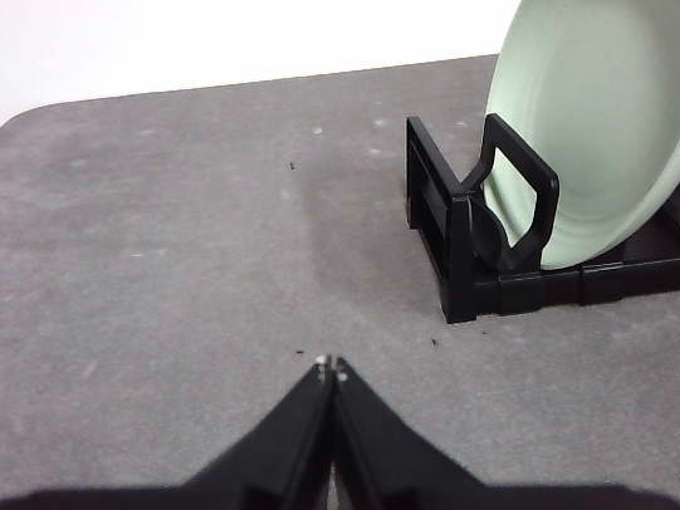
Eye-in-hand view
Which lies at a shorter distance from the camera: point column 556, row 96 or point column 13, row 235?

point column 556, row 96

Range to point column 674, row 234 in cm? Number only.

36.5

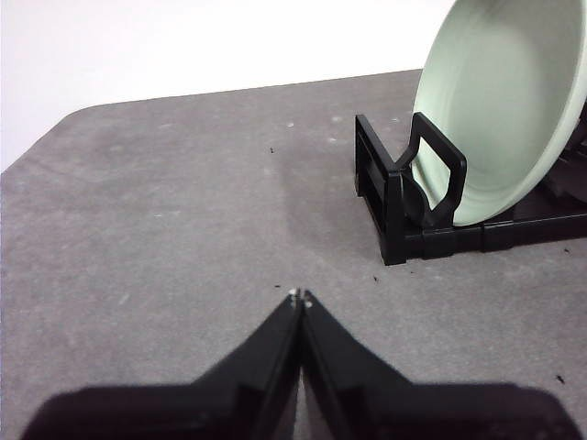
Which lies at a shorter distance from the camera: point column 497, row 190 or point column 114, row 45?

point column 497, row 190

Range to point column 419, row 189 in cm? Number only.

36.0

